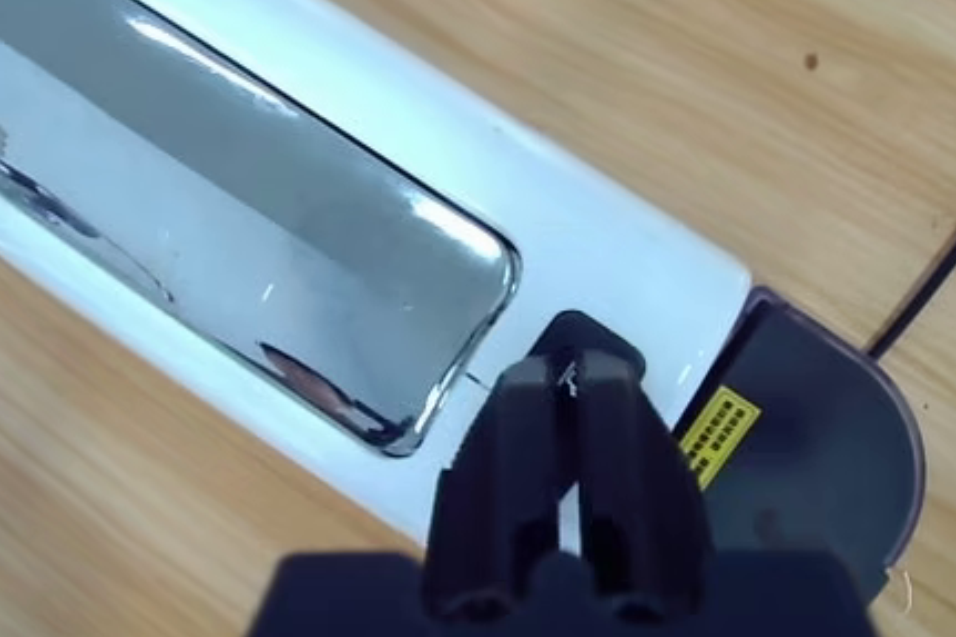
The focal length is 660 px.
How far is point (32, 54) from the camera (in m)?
0.129
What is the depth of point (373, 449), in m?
0.134
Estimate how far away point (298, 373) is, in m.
0.133
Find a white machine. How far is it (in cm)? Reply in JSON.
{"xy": [316, 231], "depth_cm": 12.6}
